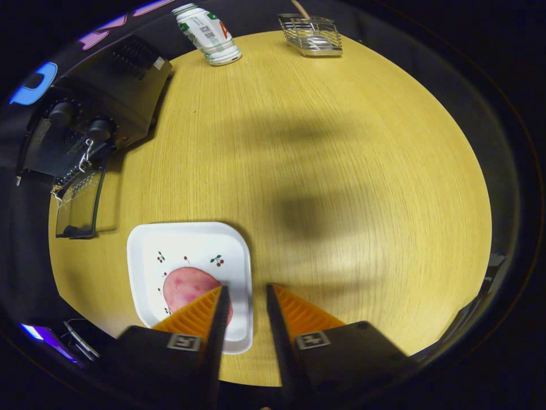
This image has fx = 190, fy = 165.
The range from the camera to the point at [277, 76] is 18 cm.
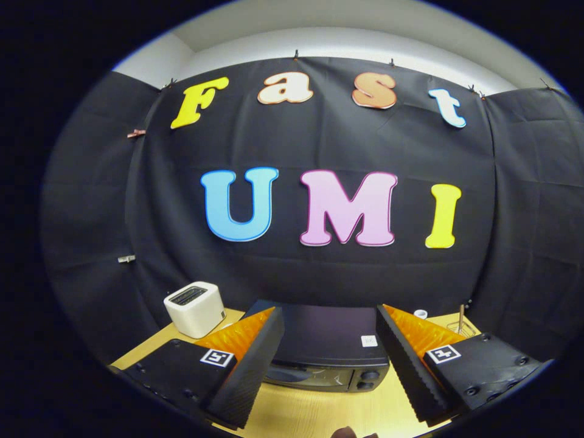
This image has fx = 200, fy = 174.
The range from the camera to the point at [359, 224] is 69 cm.
